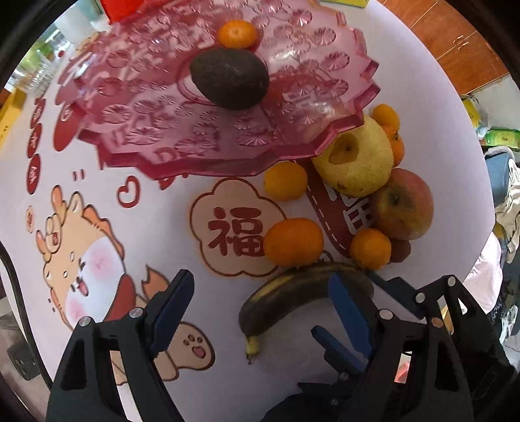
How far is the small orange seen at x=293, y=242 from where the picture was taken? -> About 13.8 cm.
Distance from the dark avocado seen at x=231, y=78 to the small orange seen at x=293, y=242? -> Close to 13.1 cm.
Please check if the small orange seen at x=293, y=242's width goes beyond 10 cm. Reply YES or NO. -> NO
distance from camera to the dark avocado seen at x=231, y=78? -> It's roughly 12.1 cm from the lens.
